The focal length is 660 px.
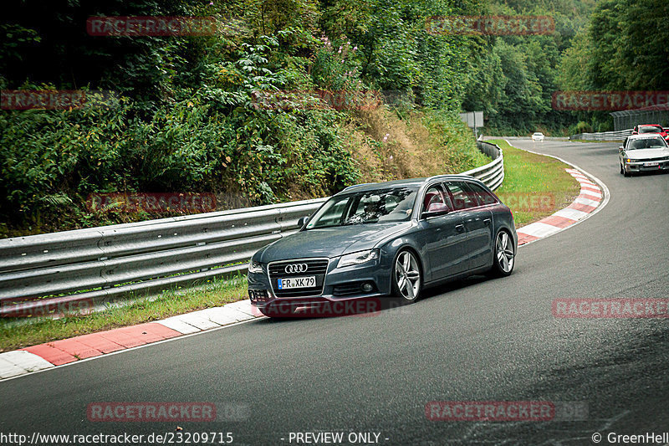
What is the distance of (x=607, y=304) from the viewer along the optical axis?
680cm

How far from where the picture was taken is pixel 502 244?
967cm

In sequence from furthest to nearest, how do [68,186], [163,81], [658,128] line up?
[658,128], [163,81], [68,186]

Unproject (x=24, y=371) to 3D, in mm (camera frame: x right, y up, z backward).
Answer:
(-2930, -1400, -6199)

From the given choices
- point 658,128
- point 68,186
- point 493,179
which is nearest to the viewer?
point 68,186

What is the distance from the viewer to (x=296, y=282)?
7.48 meters

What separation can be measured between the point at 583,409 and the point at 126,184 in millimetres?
9229

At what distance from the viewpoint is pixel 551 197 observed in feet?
66.1

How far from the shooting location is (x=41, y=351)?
684 centimetres

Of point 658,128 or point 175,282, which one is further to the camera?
point 658,128

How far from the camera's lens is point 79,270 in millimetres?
7934

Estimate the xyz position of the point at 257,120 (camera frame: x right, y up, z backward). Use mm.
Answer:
(-1580, 2124, -13539)

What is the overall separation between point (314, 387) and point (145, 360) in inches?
85.5

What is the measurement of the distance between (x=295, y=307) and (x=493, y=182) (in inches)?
577

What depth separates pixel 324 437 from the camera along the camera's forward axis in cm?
386

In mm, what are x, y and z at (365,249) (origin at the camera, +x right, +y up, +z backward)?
(358, -305, -7477)

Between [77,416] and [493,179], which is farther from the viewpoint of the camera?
[493,179]

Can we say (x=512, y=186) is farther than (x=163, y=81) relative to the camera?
Yes

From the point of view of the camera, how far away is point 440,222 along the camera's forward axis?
28.1ft

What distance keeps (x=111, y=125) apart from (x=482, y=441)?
31.2 ft

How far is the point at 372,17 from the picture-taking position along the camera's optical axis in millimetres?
21203

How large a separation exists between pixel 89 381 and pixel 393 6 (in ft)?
63.5

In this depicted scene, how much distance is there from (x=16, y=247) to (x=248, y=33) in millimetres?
9771
